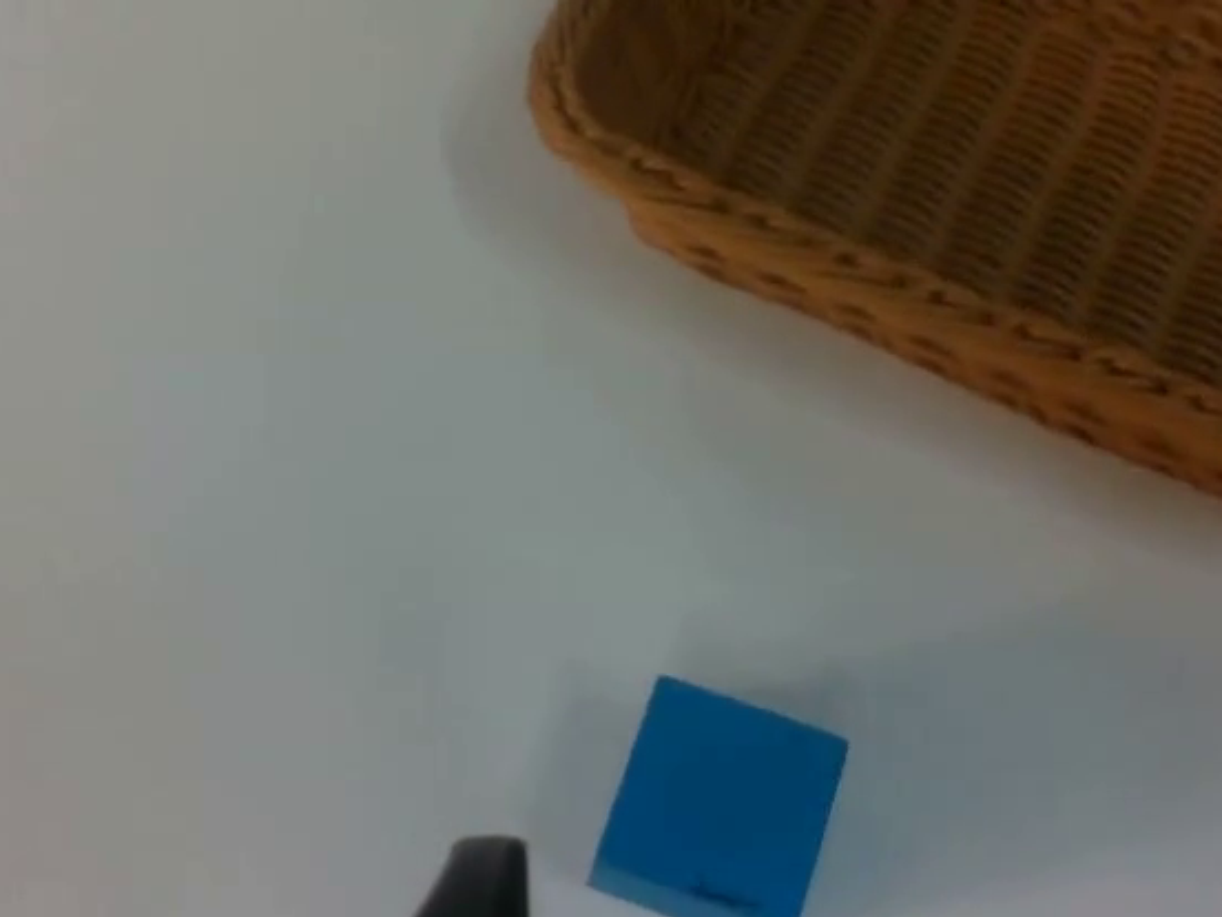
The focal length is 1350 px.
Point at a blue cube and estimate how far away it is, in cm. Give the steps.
Location: (722, 807)
Endpoints: (623, 780), (818, 848)
Size in pixels = √((818 - 623)² + (848 - 780)²) = 207 px
Physical size ≈ 4.8 cm
Distance = focal length · physical size / size in pixels = 1350 · 4.8 / 207 = 31.3 cm
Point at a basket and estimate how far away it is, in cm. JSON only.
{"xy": [1012, 189], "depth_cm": 43.4}
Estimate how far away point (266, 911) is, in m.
0.36
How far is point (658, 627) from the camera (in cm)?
38.8
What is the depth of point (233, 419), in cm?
40.8
